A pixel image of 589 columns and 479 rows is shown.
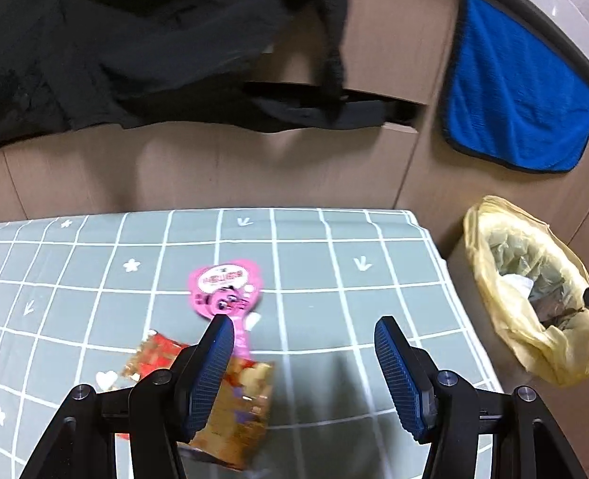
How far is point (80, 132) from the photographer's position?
0.20 m

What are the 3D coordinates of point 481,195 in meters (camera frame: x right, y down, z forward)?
(0.245, -0.058, 0.321)

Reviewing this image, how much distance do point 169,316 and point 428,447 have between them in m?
0.19

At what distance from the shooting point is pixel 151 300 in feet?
0.62

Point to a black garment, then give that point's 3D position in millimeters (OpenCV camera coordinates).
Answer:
(137,32), at (-116, -151, 148)

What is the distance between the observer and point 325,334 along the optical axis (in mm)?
188

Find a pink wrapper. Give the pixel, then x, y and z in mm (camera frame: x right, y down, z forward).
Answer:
[226, 291], at (-44, 33, 183)

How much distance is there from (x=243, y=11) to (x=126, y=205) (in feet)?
0.68

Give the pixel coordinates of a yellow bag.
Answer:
(533, 284)

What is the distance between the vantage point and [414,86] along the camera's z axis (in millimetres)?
221

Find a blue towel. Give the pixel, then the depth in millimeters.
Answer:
[519, 98], 219 millimeters

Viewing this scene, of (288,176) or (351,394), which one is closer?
(351,394)

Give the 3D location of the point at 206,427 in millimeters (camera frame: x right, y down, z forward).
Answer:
(-45, 95, 120)

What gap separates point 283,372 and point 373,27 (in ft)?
0.86

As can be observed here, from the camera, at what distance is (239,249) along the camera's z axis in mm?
233

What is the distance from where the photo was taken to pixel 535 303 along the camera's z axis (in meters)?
0.33

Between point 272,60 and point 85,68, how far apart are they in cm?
14.3

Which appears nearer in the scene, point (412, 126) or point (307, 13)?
point (307, 13)

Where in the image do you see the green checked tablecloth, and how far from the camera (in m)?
(340,284), 0.220 m

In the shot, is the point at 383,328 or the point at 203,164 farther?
the point at 203,164

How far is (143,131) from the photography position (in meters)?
0.21

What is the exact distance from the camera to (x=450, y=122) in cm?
23.3
